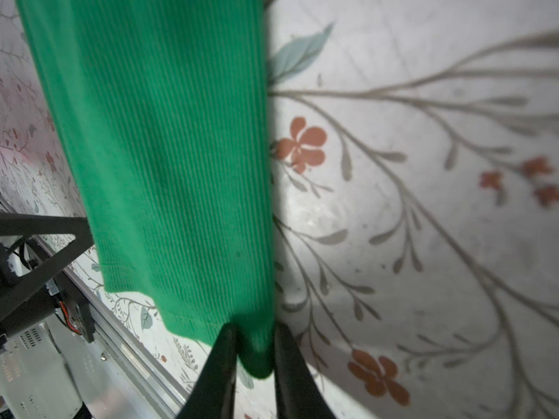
Looking at this photo, is the surface at x=484, y=66 farther from the camera than the surface at x=151, y=145? Answer: No.
What's the distance from my viewpoint to the green cloth at x=169, y=145? Give it in millimeters. Just the number. Answer: 82
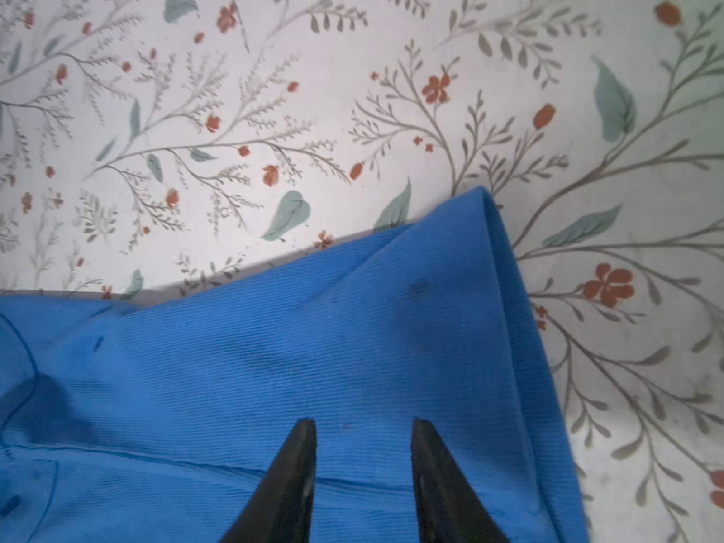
Looking at this photo, is the blue cloth at x=261, y=351 farther from the camera than the surface at x=558, y=523? Answer: Yes.
What's the distance from my viewpoint to the surface at x=319, y=485? Give it in millimeters. Just the number. Answer: 147
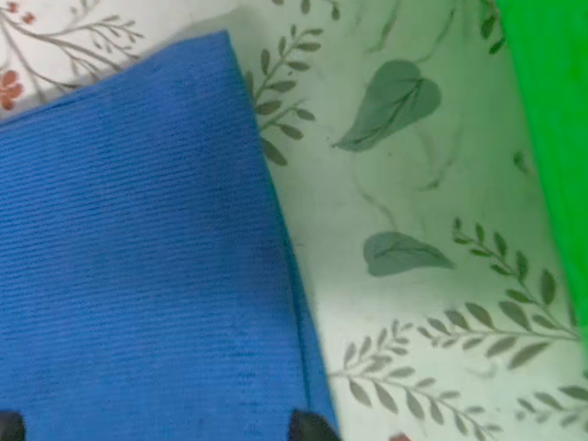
What's the distance from my viewpoint to the surface at x=403, y=147? Give it in millimeters. Just the number. Answer: 160
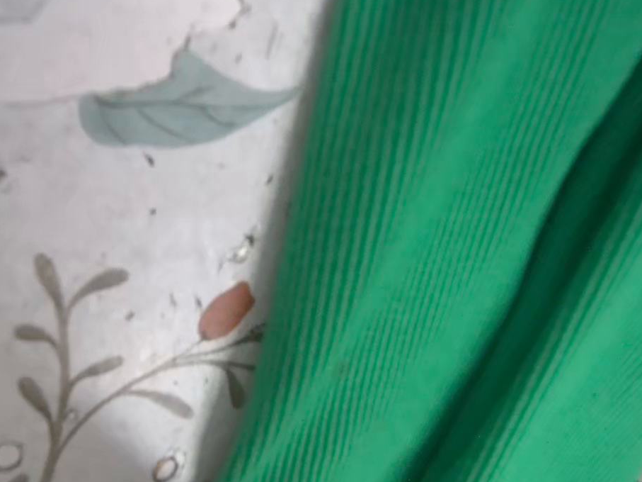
What's the distance from my viewpoint to the ribbed cloth at x=539, y=247? Give it in millimeters. Just the number. Answer: 108
